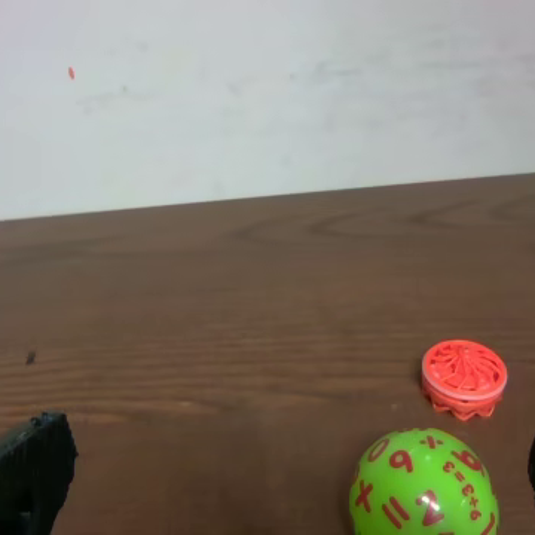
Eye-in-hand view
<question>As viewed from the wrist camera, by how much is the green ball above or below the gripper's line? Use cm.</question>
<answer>9.5 cm down</answer>
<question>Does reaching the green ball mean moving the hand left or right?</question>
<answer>right</answer>
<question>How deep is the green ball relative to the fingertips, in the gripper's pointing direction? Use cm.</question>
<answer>6.8 cm</answer>
